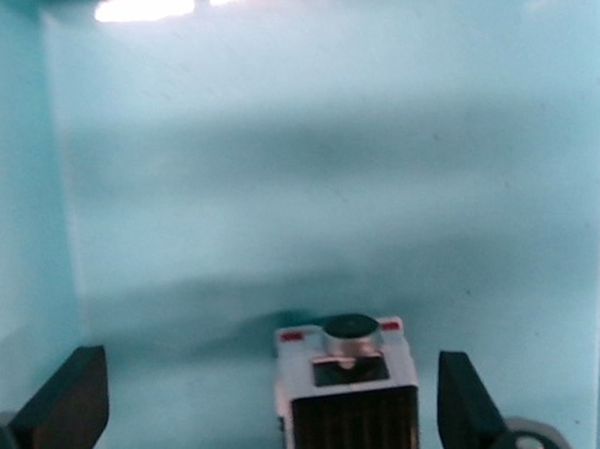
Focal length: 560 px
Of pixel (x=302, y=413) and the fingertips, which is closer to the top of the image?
The fingertips
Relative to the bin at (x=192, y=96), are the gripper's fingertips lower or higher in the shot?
Lower
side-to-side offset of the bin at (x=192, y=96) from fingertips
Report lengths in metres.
Left by 0.035m
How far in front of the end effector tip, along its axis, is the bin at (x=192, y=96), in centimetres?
6.2cm
